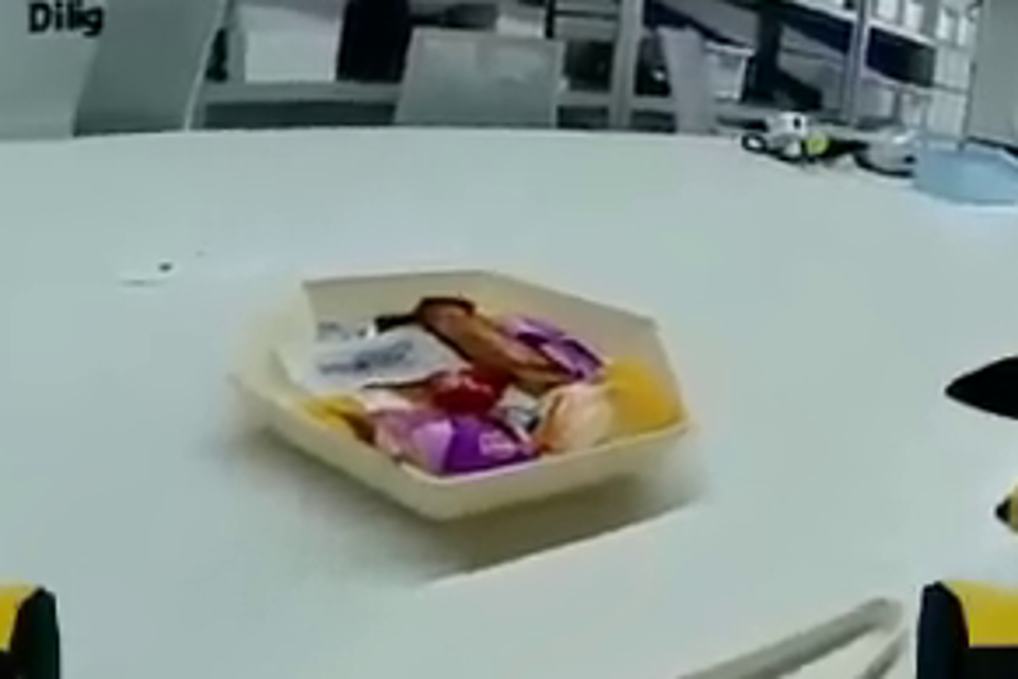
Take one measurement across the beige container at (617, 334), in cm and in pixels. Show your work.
Physical size ≈ 18.9 cm
Edges: (251, 406), (677, 383)
Size in pixels = √((677 - 251)² + (406 - 383)²) = 427 px
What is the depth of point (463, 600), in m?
0.232
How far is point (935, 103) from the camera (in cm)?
373.6
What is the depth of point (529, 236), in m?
0.651
